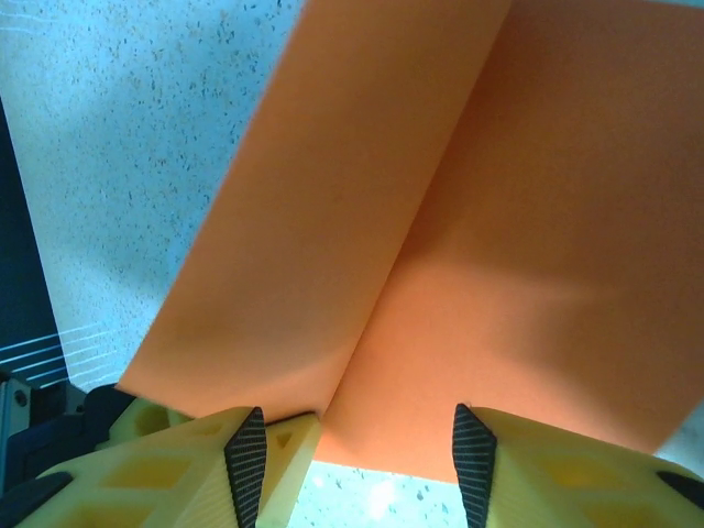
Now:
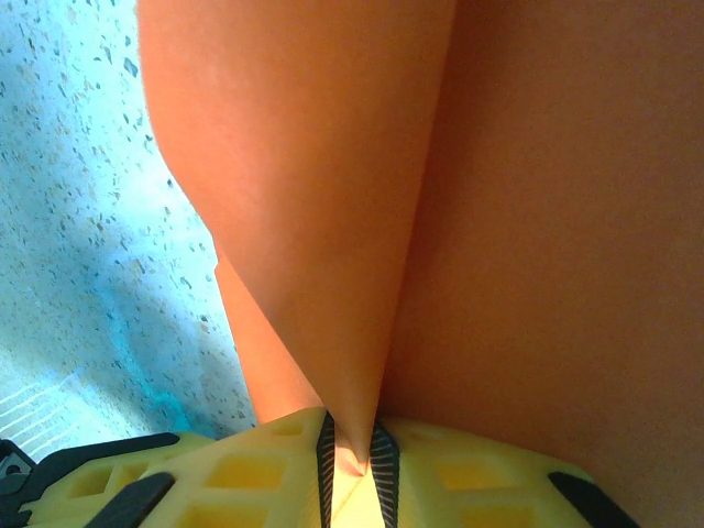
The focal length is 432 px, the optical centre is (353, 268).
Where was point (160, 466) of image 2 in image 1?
on the gripper
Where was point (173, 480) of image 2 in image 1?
on the gripper
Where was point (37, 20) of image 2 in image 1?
out of view
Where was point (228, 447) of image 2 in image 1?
on the gripper
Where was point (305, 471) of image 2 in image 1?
on the gripper
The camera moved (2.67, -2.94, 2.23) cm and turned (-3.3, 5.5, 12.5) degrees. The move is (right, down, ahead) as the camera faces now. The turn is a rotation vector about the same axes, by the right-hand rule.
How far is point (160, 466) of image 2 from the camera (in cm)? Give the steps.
Match in image 1: it moves with the camera, so can't triangulate
Depth by eye ≈ 6.5 cm
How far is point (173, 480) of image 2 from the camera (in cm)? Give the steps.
Match in image 1: it moves with the camera, so can't triangulate
Depth by eye ≈ 6.1 cm
